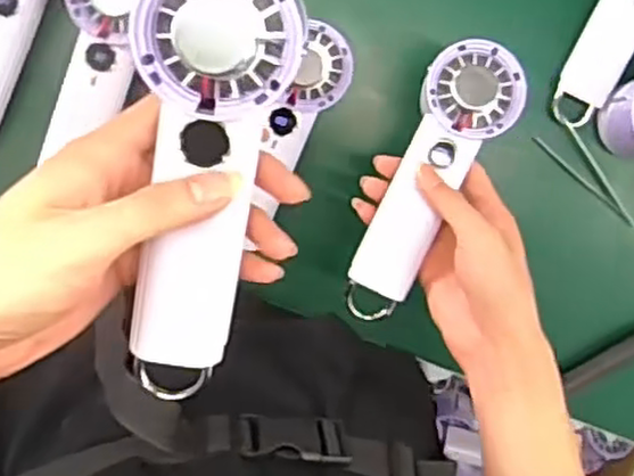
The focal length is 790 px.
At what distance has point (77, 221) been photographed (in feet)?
1.01

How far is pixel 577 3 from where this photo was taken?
1.947ft

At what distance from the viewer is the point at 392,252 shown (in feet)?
1.72

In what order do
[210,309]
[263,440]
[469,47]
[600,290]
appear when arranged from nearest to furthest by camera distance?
[210,309], [263,440], [469,47], [600,290]

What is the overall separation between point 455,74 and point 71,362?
28.6 centimetres

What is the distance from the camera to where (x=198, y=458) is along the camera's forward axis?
397mm

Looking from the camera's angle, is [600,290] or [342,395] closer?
[342,395]

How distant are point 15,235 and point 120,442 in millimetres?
148

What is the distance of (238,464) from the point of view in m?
0.40

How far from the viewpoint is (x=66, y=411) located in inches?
17.50

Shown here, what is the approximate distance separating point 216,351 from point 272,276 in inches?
1.62

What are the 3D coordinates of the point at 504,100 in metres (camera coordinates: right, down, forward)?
(0.123, -0.089, 0.496)

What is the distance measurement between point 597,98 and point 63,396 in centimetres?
43.2

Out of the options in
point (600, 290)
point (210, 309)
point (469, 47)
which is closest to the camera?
point (210, 309)

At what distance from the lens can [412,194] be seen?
0.52 meters

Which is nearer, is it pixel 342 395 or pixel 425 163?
pixel 342 395

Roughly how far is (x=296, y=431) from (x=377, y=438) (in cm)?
5.1

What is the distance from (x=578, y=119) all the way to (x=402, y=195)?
0.19 m

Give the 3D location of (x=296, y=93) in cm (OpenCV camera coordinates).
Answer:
(-1.3, -10.3, 55.8)

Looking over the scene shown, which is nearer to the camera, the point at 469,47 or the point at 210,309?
the point at 210,309

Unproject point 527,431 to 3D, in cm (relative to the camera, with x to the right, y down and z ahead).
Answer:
(12.4, 11.2, 45.7)

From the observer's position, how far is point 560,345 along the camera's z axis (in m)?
0.70

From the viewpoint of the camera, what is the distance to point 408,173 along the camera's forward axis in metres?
0.52
